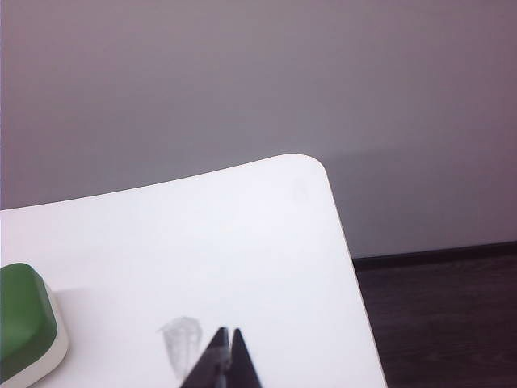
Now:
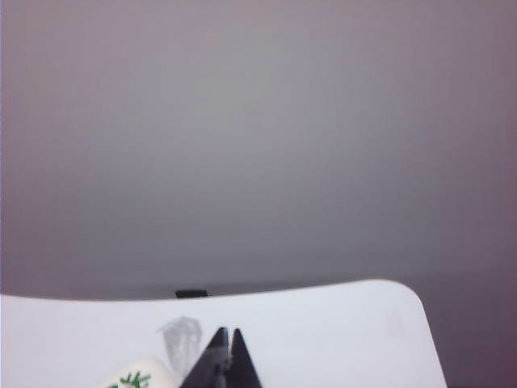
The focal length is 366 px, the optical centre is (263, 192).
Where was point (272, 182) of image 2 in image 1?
[175, 70]
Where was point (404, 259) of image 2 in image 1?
[316, 143]
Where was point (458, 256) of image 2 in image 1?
[365, 134]
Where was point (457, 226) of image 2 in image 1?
[364, 104]
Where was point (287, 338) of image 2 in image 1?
[195, 218]
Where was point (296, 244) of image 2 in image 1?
[211, 138]
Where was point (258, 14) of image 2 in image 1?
out of view
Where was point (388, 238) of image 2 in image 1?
[300, 123]
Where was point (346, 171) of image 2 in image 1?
[254, 52]
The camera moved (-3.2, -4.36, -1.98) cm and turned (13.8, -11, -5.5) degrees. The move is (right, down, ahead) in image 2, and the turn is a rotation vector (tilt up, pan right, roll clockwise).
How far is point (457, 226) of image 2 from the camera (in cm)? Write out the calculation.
Same point in image 1: (364, 104)
Lens distortion: small
Without the rotation = (364, 104) rotated by (-13.8, 11, 5.5) degrees = (446, 205)
Shift in y = 205 - 226 = -21 px
Pixels from centre = 205 - 192 = 13 px
Depth = (focal length * move down - pixels from centre * move ahead) / shift = (366 * (-4.36) - 13 * (-1.98)) / (-21) = (-1595.76 - (-25.74)) / (-21) = -1570.02 / (-21) = 74.8 cm
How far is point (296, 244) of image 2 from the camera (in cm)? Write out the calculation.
Same point in image 1: (211, 138)
Lens distortion: small
Without the rotation = (211, 138) rotated by (-13.8, 11, 5.5) degrees = (283, 226)
Shift in y = 226 - 244 = -18 px
Pixels from centre = 226 - 192 = 34 px
Depth = (focal length * move down - pixels from centre * move ahead) / shift = (366 * (-4.36) - 34 * (-1.98)) / (-18) = (-1595.76 - (-67.32)) / (-18) = -1528.44 / (-18) = 84.9 cm
